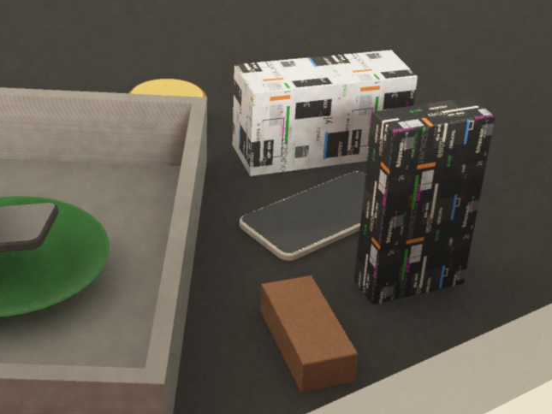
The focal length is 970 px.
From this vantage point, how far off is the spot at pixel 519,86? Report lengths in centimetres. 118.0 cm, roughly.
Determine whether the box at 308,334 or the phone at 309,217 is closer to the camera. The box is the nearer one.
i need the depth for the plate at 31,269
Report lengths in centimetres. Its depth is about 82.3 cm.
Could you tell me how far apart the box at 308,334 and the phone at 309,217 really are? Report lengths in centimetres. 19.0 cm
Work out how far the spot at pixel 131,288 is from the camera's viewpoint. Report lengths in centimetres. Somewhere near 81.4 cm.
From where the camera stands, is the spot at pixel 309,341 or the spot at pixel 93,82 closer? Closer: the spot at pixel 309,341
